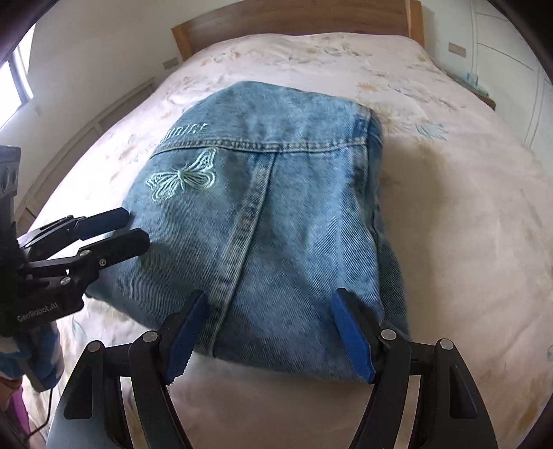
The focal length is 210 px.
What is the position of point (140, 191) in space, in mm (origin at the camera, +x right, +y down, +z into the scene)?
(-121, -41, 165)

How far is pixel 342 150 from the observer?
149 millimetres

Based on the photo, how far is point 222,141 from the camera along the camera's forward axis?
17.0 centimetres

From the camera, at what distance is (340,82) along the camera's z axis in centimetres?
39.5

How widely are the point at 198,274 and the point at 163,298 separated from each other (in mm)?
30

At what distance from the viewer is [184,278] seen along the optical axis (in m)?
0.12

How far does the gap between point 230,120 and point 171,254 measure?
14.2 centimetres

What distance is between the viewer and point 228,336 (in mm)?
109

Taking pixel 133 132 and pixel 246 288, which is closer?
pixel 246 288

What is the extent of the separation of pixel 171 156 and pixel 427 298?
24.9 centimetres

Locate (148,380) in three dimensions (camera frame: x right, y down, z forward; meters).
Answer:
(-0.037, 0.044, 0.045)

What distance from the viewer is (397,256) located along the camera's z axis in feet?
0.48

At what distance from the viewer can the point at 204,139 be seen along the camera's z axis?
176mm

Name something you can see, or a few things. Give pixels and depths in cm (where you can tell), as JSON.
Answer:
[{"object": "window", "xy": [18, 68]}, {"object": "jacket", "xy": [293, 208], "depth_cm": 14.3}]

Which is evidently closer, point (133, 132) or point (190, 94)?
point (133, 132)

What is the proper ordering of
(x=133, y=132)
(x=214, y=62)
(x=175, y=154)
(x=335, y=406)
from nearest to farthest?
(x=335, y=406), (x=175, y=154), (x=133, y=132), (x=214, y=62)

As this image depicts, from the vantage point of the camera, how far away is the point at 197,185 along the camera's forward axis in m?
0.15

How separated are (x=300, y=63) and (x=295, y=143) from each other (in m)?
0.71
